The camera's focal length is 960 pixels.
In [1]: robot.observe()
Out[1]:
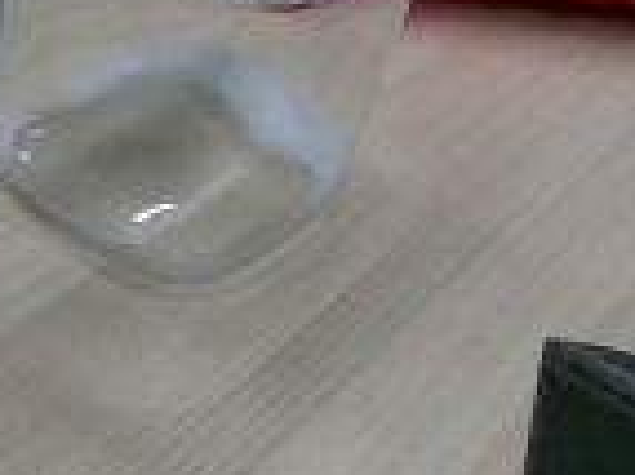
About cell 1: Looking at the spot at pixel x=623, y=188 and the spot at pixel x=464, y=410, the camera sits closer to the spot at pixel x=464, y=410.
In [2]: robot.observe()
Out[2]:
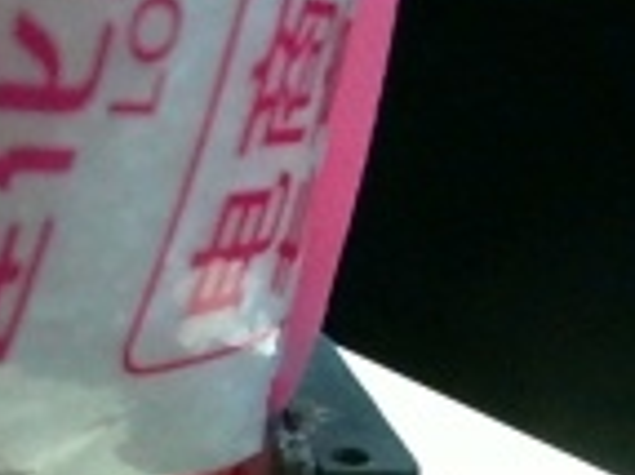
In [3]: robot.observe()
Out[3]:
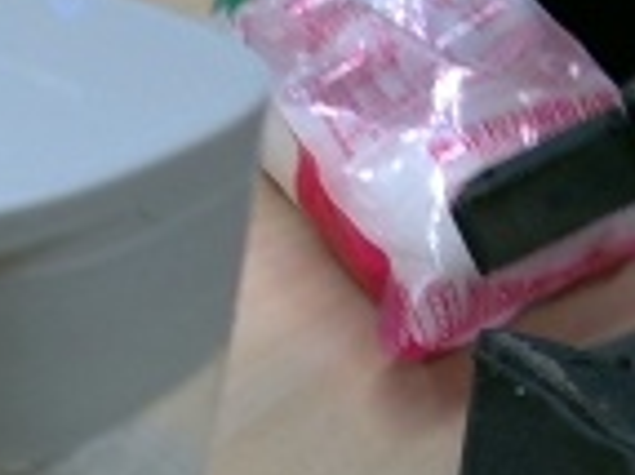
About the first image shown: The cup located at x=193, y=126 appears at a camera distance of 24.1 centimeters.
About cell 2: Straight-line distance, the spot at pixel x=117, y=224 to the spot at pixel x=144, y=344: 1.1 centimeters.
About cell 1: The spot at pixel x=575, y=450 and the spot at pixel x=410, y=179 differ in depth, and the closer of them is the spot at pixel x=575, y=450.
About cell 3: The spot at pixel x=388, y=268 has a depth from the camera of 28.6 centimeters.
